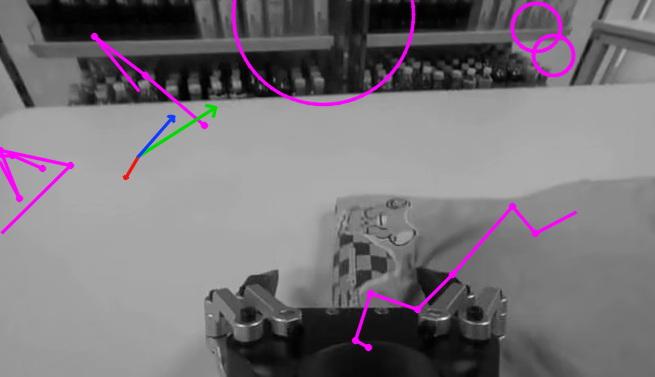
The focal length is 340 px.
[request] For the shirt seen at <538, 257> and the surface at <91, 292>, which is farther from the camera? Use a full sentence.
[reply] Of the two, the shirt seen at <538, 257> and the surface at <91, 292>, the farther is the shirt seen at <538, 257>.
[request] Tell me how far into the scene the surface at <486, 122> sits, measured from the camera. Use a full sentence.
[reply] The distance from the camera to the surface at <486, 122> is 47.5 centimeters.
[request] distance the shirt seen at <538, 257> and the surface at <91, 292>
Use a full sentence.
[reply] The Euclidean distance from the shirt seen at <538, 257> to the surface at <91, 292> measures 34.3 centimeters.
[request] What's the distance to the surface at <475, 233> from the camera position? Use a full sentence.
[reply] The range from the camera to the surface at <475, 233> is 29.6 centimeters.
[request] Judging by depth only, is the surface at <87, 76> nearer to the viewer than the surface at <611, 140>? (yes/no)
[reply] No
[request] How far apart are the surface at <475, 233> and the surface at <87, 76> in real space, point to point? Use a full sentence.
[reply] Measured in 3D, the distance from the surface at <475, 233> to the surface at <87, 76> is 139.5 centimeters.
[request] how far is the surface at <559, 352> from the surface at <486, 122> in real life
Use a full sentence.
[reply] distance from the surface at <486, 122> to the surface at <559, 352> is roughly 33.7 centimeters
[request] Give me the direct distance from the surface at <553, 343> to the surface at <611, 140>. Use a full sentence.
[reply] Going straight from the surface at <553, 343> to the surface at <611, 140> covers 36.5 centimeters.
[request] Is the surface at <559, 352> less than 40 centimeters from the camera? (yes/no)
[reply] Yes
